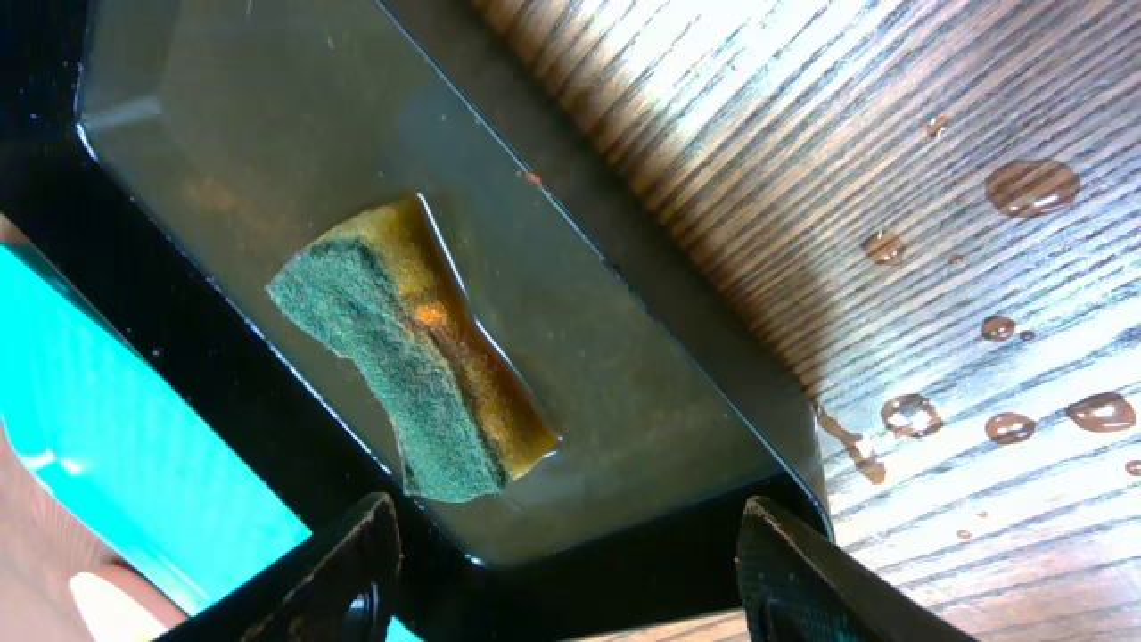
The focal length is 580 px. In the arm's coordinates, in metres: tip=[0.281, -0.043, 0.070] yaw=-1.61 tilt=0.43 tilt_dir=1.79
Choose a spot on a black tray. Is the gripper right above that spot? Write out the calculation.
Black tray: at (696, 330)
Going straight down, the gripper lands at: (684, 314)
Error right in the image ≈ 0.009 m
Error up in the image ≈ 0.012 m (measured in the arm's xy plane; from this camera angle, the point appears below the landing spot)
Image right, in the arm's axes = (cos(yaw), sin(yaw)) = (cos(-1.61), sin(-1.61)) = (-0.039, -0.999)
Image up, in the arm's axes = (-sin(yaw), cos(yaw)) = (0.999, -0.039)
Move = error right * image right + error up * image up = 0.009 * (-0.039, -0.999) + 0.012 * (0.999, -0.039) = (0.012, -0.009) m
Target = tip + move = (0.281, -0.043) + (0.012, -0.009) = (0.293, -0.052) m
Distance to move = sqrt(0.012^2 + (-0.009)^2) = 0.015 m
Lined up (within 0.02 m)? 0.015 < 0.02, so yes
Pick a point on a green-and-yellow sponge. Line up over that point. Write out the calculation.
Green-and-yellow sponge: at (419, 339)
Going straight down, the gripper lands at: (684, 314)
Error right in the image ≈ -0.069 m
Error up in the image ≈ -0.011 m
Image right, in the arm's axes = (cos(yaw), sin(yaw)) = (cos(-1.61), sin(-1.61)) = (-0.039, -0.999)
Image up, in the arm's axes = (-sin(yaw), cos(yaw)) = (0.999, -0.039)
Move = error right * image right + error up * image up = -0.069 * (-0.039, -0.999) + (-0.011) * (0.999, -0.039) = (-0.008, 0.069) m
Target = tip + move = (0.281, -0.043) + (-0.008, 0.069) = (0.273, 0.026) m
Distance to move = sqrt((-0.008)^2 + 0.069^2) = 0.069 m
Lined up before moving (within 0.02 m)? 0.069 >= 0.02, so no
